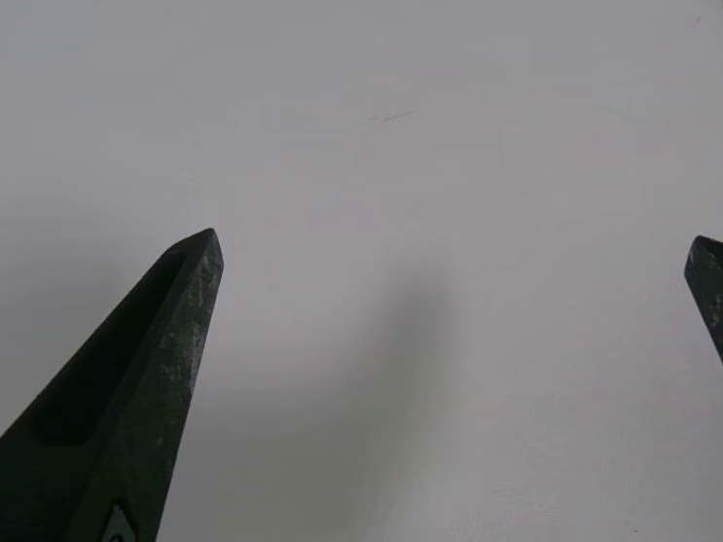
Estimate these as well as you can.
Along the camera's viewing axis, the spot at [291, 55] is 24.9 centimeters out.
Between the spot at [147, 351] and the spot at [69, 16], the one that lies farther from the camera is the spot at [69, 16].
The estimated depth of the spot at [123, 101] from the camera is 24.7 centimeters.
